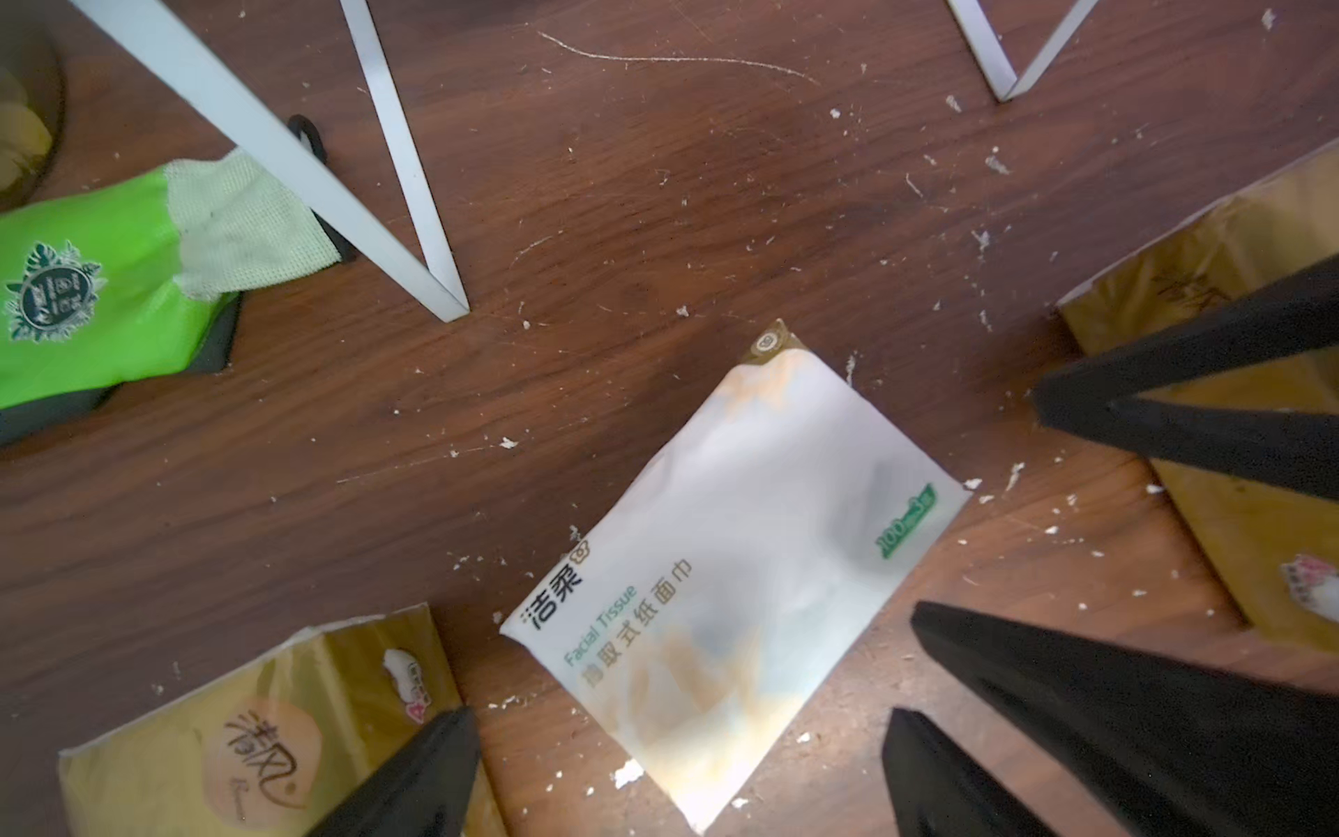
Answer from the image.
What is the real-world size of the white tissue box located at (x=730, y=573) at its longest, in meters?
About 0.125 m.
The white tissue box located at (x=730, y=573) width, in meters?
About 0.081 m.
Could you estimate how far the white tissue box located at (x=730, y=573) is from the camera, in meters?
About 0.143 m.
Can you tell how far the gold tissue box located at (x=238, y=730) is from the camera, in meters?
About 0.120 m.
